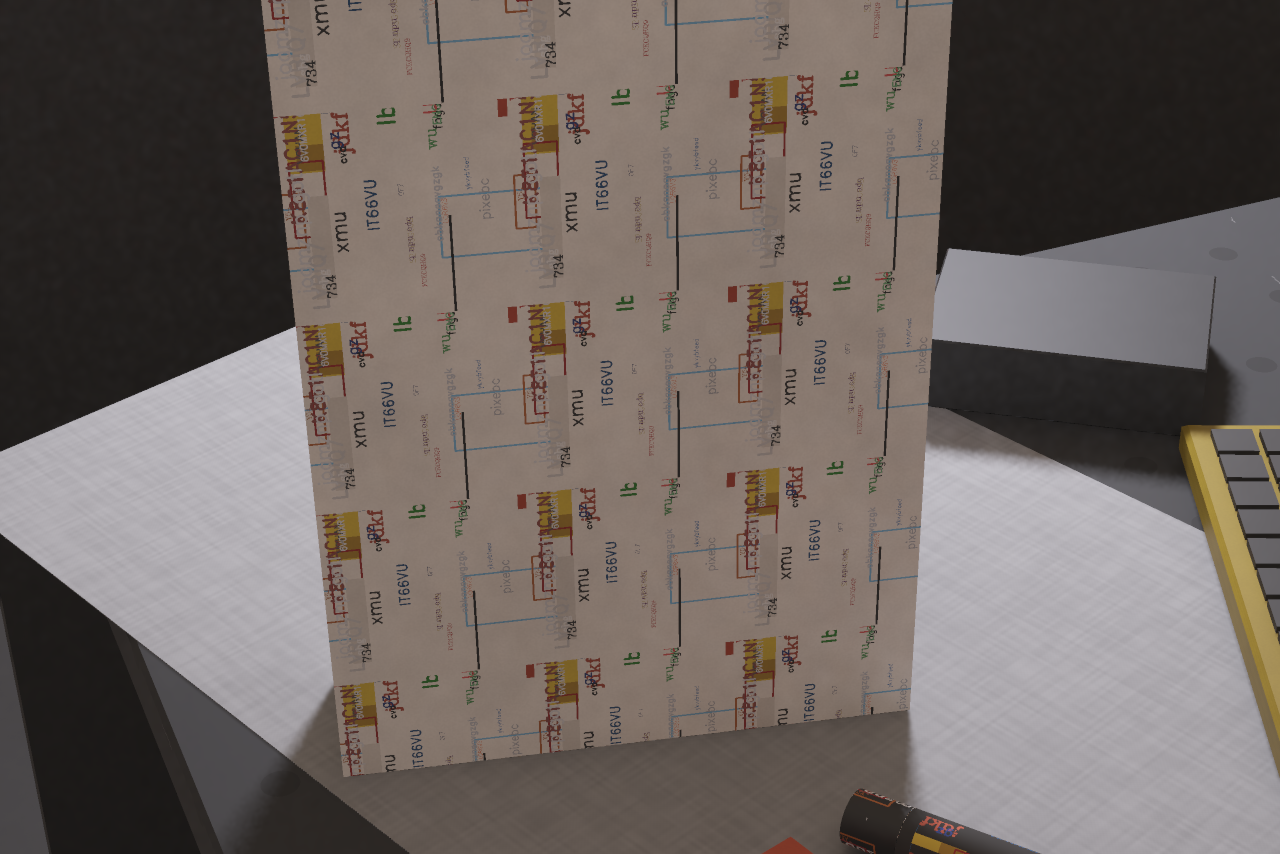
How far is the battery near (912,830) from me, looking through this camera? Use mm.
about 711 millimeters
How far is the box near (1071,341) from me, looking through this camera? Use mm.
about 938 millimeters
How far is pixel (587,705) from me, looking through this camera? Use mm.
about 763 millimeters
How far is pixel (140,29) from me, looking through this camera? Use mm.
about 1184 millimeters
How far is pixel (1063,284) from me, looking through this camera? Use mm.
about 979 millimeters
How far is pixel (841,230) from me, looking through this camera? Use mm.
about 686 millimeters
what is distance of pixel (554,538) to the camera
Use mm.
about 726 millimeters
